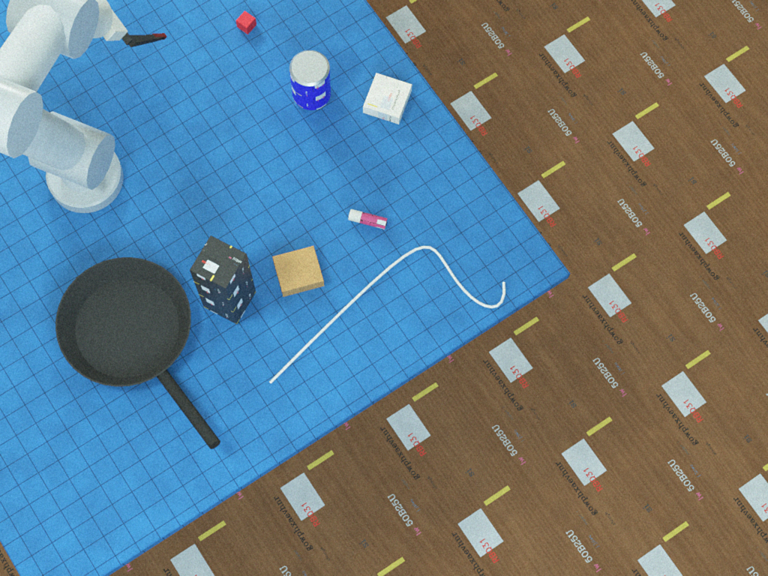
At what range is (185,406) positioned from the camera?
230.2 centimetres

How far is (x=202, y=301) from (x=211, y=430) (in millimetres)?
244

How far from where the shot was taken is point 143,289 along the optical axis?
2425 millimetres

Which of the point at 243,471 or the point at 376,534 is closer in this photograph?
the point at 243,471

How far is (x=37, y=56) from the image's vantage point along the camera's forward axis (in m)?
2.078

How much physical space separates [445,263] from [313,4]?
0.595 m

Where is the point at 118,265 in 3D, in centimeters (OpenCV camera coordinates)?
(-47.9, -4.1, 240.8)

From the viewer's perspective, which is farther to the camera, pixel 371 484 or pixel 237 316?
pixel 371 484

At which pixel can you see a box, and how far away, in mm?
(298, 271), 2413 mm

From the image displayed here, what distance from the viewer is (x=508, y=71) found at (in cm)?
354.6

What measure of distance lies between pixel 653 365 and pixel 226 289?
4.717 feet

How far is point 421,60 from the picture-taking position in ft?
11.653

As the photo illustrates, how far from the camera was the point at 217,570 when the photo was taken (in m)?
3.128

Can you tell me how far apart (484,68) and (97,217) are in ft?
4.644

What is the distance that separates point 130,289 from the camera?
95.45 inches

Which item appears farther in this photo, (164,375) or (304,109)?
(304,109)

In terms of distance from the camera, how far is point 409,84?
2535mm

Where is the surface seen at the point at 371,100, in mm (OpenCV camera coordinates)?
(-23, -354, 2523)
